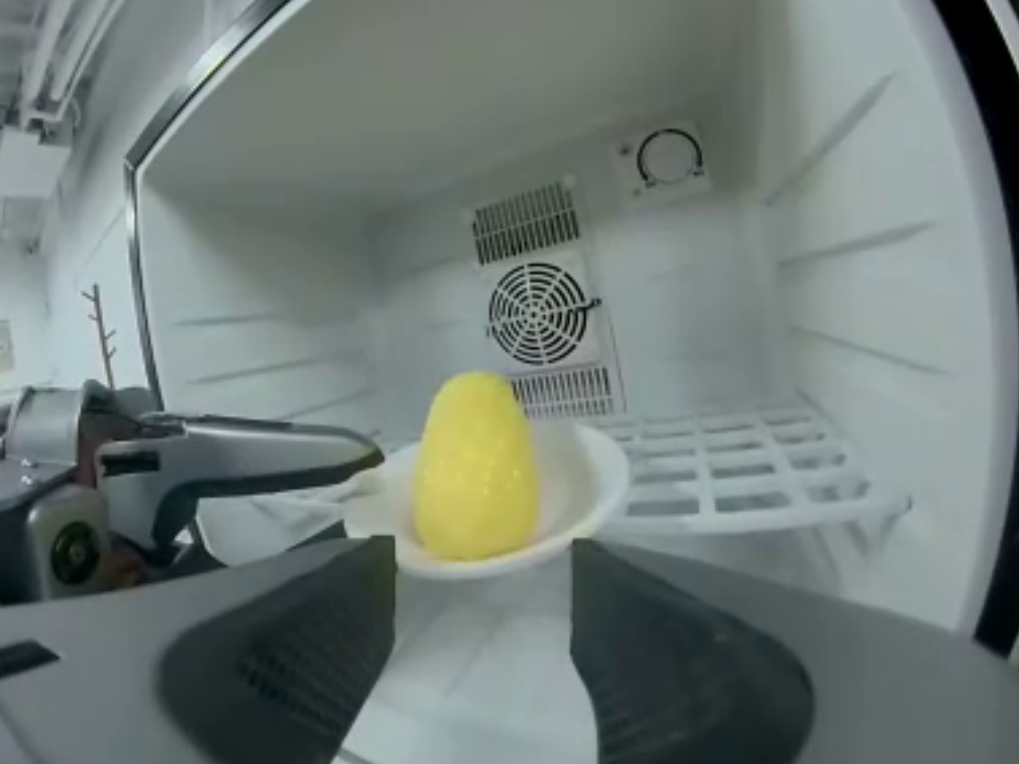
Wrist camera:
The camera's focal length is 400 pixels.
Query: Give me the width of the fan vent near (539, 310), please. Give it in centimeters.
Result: 8.4 cm
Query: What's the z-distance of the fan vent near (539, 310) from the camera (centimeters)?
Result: 32.2 cm
